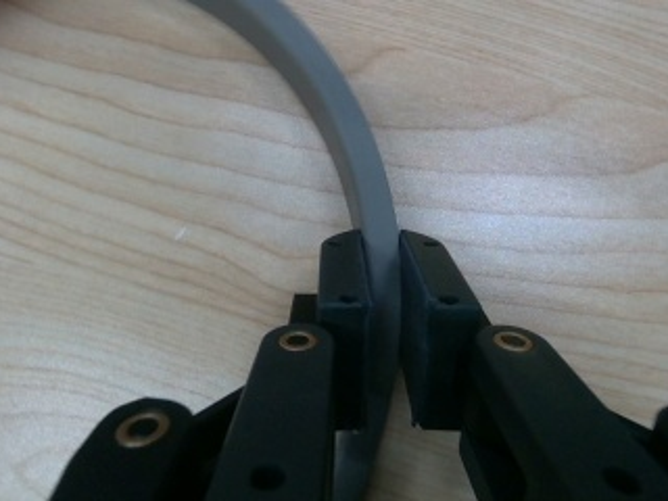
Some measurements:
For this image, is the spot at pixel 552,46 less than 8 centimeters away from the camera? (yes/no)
no
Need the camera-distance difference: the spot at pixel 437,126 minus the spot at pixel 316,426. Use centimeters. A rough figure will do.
7 centimeters
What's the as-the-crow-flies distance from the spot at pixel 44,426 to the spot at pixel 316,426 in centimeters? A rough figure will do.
9 centimeters
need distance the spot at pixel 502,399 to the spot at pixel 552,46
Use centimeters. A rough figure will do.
11 centimeters
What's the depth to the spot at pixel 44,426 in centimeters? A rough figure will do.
11 centimeters
